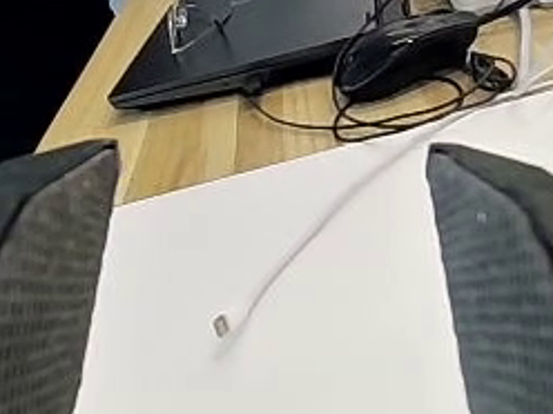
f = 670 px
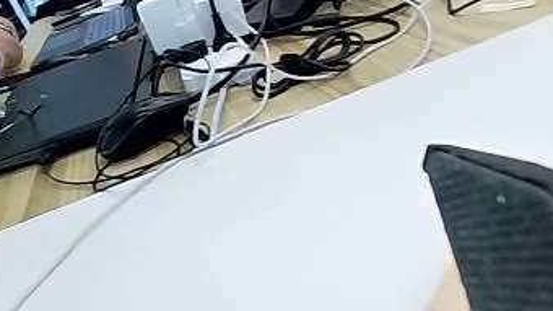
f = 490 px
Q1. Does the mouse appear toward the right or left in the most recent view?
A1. left

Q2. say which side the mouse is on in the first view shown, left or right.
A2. right

